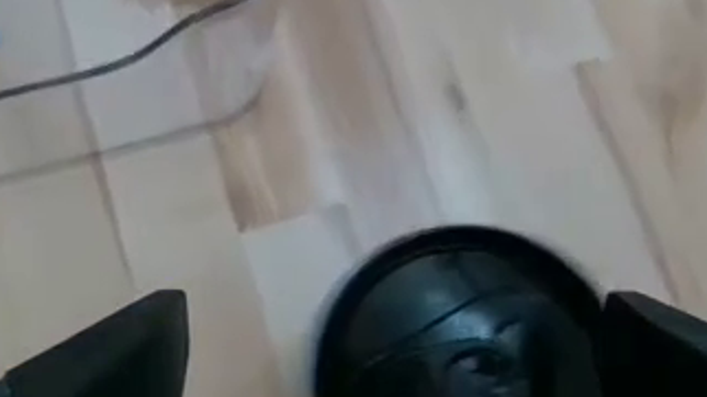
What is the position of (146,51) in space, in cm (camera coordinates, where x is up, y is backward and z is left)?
(6.1, -29.5, 8.7)

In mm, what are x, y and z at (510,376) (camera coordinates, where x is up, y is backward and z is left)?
(-30, -121, -26)

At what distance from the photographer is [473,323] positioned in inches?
4.84

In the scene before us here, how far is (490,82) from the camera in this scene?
0.30 metres

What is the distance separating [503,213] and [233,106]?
118 millimetres

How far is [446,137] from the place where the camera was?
0.30m

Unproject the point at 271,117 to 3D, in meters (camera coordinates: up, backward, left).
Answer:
(0.033, -0.293, 0.034)

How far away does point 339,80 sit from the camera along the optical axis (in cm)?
29.9

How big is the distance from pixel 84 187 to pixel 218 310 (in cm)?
7.2

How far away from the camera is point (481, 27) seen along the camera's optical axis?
31.1cm

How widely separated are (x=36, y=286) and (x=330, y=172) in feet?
0.40

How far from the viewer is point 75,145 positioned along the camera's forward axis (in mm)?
282

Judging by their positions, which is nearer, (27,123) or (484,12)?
(27,123)

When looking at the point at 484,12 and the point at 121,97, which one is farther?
the point at 484,12

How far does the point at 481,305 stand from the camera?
0.405 feet

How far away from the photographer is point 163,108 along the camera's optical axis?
289mm

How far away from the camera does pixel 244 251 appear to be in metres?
0.28

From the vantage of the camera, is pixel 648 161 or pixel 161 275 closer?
pixel 161 275

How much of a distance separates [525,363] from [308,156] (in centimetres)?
18.1

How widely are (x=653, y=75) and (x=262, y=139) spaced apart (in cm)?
17.1

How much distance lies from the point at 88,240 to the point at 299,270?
8.3 cm
